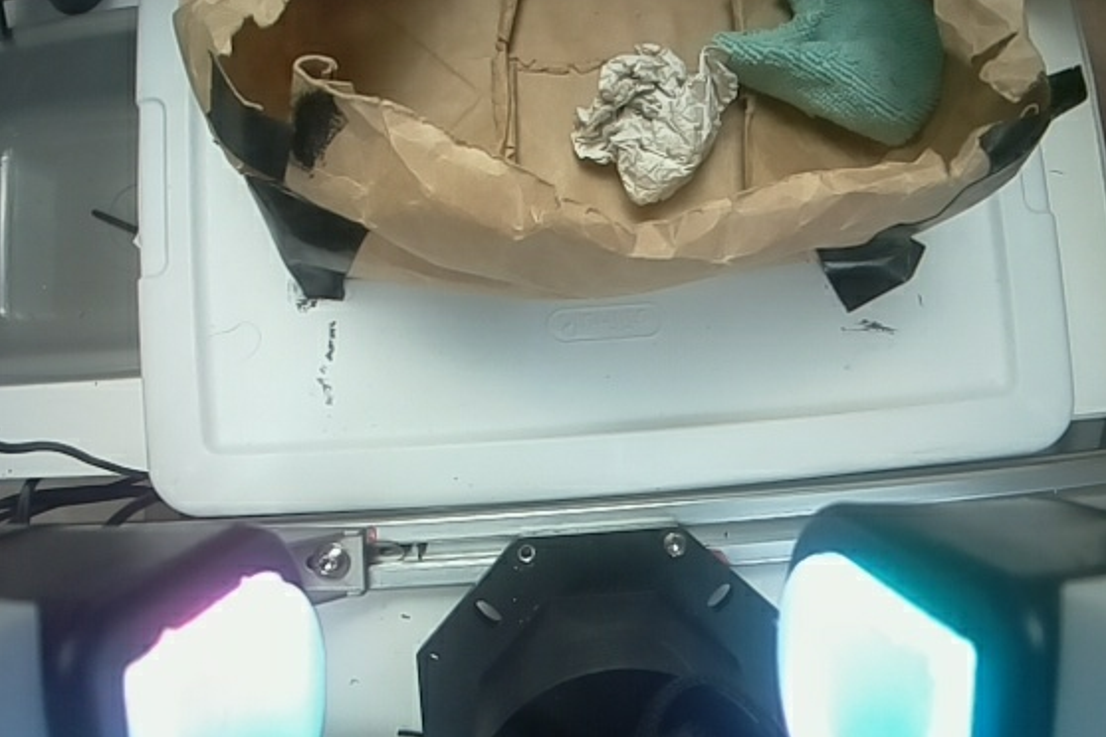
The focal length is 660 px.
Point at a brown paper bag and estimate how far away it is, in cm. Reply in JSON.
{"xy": [403, 18], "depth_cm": 29.3}
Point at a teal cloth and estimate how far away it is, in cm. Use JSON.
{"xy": [857, 58], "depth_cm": 25.6}
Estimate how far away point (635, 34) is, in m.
0.292
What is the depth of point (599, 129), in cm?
27.9
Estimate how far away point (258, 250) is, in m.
0.301
